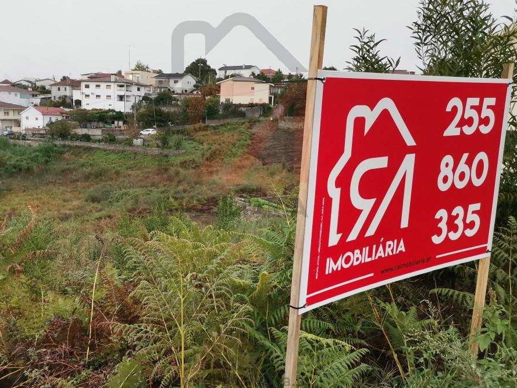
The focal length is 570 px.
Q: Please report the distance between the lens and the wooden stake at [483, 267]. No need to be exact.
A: About 3.2 m.
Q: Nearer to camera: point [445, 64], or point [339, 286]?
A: Should be point [339, 286].
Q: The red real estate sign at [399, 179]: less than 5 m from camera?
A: Yes
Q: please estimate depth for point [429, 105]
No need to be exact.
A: It's roughly 2.7 m from the lens.
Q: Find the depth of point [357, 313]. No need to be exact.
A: 3.4 m, roughly.
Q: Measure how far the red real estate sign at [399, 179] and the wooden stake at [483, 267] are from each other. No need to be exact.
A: They're about 0.9 m apart.
